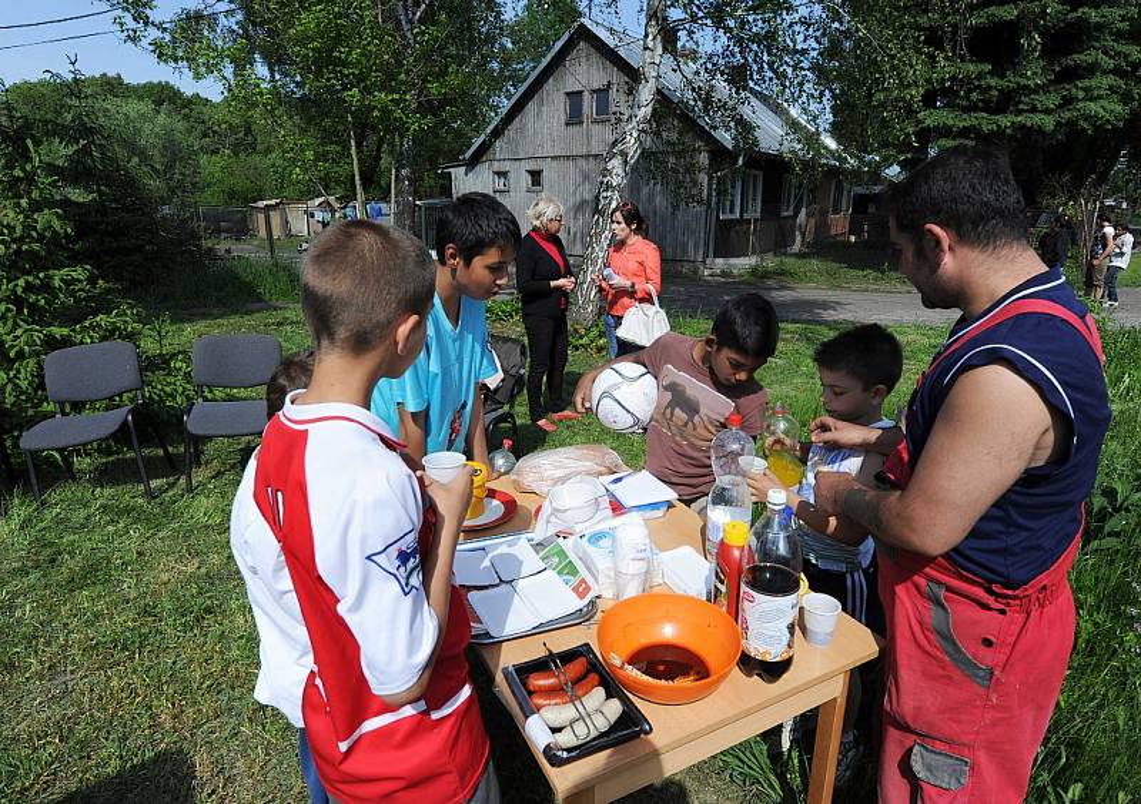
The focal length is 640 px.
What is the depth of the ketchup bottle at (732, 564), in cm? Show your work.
Edges: (742, 521), (723, 610)
Physical span ≈ 25.0 cm
Span in pixels = √((742 − 723)² + (610 − 521)²) = 91 px
Distance = focal length × physical span ÷ span in pixels = 640 × 25.0 ÷ 91 = 175.8 cm
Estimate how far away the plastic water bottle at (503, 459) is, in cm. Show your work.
Edges: (504, 438), (504, 475)
Physical span ≈ 17.0 cm
Span in pixels = 475 − 438 = 37 px
Distance = focal length × physical span ÷ span in pixels = 640 × 17.0 ÷ 37 = 294.1 cm
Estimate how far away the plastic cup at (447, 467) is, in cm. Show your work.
Edges: (422, 463), (467, 463)
Physical span ≈ 12.9 cm
Span in pixels = 467 − 422 = 45 px
Distance = focal length × physical span ÷ span in pixels = 640 × 12.9 ÷ 45 = 183.5 cm
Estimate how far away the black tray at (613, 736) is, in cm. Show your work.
Edges: (539, 751), (641, 712)
Physical span ≈ 25.8 cm
Span in pixels = √((641 − 539)² + (751 − 712)²) = 109 px
Distance = focal length × physical span ÷ span in pixels = 640 × 25.8 ÷ 109 = 151.5 cm
